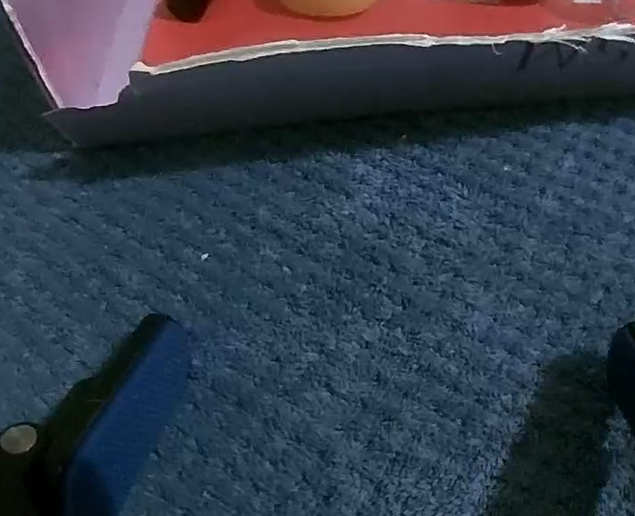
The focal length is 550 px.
How far is the cloth at (356, 229) away from the box at (489, 91)?
56 millimeters.
Of the two, the spot at pixel (68, 183) and the spot at pixel (297, 319), which one is farther back?
The spot at pixel (68, 183).
Q: distance between the spot at pixel (491, 382) and the spot at pixel (19, 302)?
117 millimeters.
The cloth at (356, 229): less than 80 millimeters from camera?
No.
